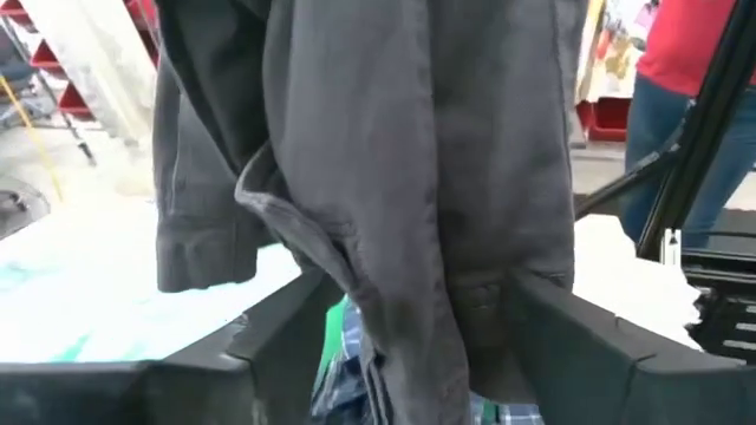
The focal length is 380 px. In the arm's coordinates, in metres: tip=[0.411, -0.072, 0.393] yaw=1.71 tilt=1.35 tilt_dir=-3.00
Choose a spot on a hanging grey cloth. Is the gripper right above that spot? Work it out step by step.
Hanging grey cloth: at (415, 177)
Spot straight below the gripper: (416, 282)
Gap right in the picture: about 0.000 m
Gap up in the picture: about 0.003 m
Picture right, in the arm's axes = (cos(yaw), sin(yaw)) = (cos(1.71), sin(1.71)) = (-0.139, 0.990)
Picture up, in the arm's axes = (-sin(yaw), cos(yaw)) = (-0.990, -0.139)
Move = gap right * picture right + gap up * picture up = 0.000 * (-0.139, 0.990) + 0.003 * (-0.990, -0.139) = (-0.003, 0.000) m
New position = tip + move = (0.411, -0.072) + (-0.003, 0.000) = (0.408, -0.072) m
Length of the move = sqrt((-0.003)^2 + 0.000^2) = 0.003 m
Lined up (within 0.02 m)? 0.003 < 0.02, so yes
